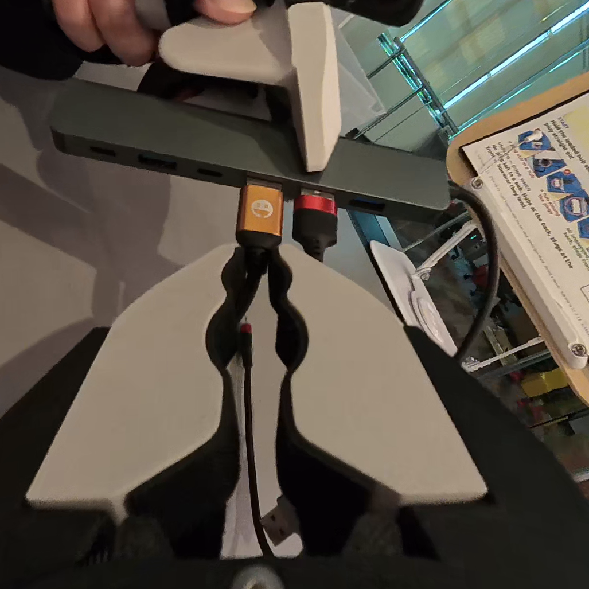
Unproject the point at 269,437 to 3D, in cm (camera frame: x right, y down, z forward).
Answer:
(-1.5, 7.6, 25.3)

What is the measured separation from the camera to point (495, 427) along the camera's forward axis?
3.05 inches

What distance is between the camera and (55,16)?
174mm

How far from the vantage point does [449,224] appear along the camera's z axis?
389.9 cm

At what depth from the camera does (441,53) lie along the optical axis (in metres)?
4.598

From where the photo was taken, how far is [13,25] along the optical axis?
0.680 ft

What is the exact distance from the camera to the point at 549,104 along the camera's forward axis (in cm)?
52.1

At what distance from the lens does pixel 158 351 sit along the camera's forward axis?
0.088m

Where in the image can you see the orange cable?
(252, 280)

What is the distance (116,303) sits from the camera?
0.207 metres
